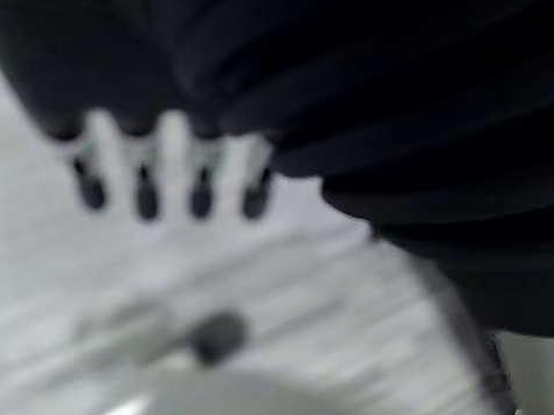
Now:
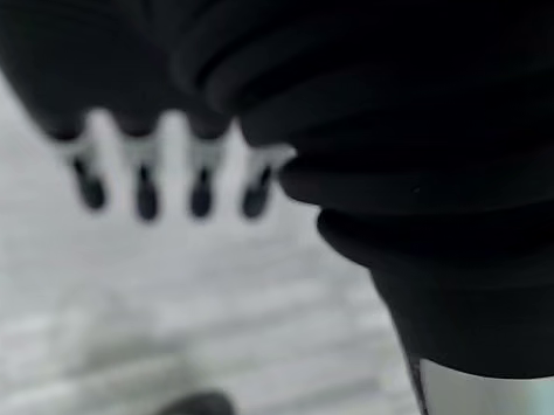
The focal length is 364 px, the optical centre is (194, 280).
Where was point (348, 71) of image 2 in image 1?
on the gripper
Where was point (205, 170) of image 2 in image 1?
on the gripper
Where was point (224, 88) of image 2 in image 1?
on the gripper
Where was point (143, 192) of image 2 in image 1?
on the gripper
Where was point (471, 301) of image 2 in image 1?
on the gripper
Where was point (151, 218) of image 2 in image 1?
on the gripper
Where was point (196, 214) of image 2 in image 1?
on the gripper
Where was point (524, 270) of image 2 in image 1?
on the gripper
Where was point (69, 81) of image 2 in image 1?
on the gripper
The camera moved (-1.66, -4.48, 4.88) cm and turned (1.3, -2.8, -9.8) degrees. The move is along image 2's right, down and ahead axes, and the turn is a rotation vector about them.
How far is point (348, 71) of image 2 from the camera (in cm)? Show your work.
Same point in image 1: it moves with the camera, so can't triangulate
Estimated depth ≈ 6.2 cm
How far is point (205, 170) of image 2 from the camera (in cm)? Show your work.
Same point in image 1: it moves with the camera, so can't triangulate
Estimated depth ≈ 16.6 cm
